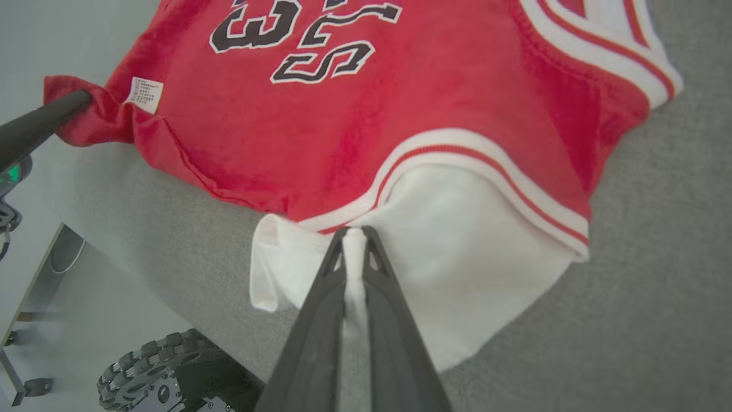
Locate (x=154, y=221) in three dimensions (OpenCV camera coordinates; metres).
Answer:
(-0.167, 0.013, 0.216)

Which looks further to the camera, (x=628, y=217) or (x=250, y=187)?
(x=250, y=187)

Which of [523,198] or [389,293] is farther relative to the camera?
[523,198]

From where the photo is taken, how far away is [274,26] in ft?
0.648

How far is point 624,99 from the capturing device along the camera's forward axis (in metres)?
0.100

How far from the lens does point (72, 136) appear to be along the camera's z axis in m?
0.199

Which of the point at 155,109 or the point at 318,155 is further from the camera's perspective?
the point at 155,109

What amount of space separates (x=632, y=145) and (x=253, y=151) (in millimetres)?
191

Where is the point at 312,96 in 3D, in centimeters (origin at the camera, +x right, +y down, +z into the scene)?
(-3.2, -6.5, 16.6)

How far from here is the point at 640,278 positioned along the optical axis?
0.098 m

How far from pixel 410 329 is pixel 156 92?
280 mm

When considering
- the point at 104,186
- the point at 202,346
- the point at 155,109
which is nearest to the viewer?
the point at 155,109

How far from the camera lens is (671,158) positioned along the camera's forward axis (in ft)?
0.334

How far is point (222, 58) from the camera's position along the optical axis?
210 mm

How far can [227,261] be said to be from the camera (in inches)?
7.00

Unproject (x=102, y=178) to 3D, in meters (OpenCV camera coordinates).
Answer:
(-0.261, -0.027, 0.266)

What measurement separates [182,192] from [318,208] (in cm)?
12.9

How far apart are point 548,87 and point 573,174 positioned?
0.037m

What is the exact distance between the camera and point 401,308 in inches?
2.60

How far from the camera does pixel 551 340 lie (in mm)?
106

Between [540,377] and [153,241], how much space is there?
0.263m

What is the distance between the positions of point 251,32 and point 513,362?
26.0cm

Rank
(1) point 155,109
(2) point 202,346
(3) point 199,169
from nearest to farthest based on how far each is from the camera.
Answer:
(3) point 199,169 < (1) point 155,109 < (2) point 202,346
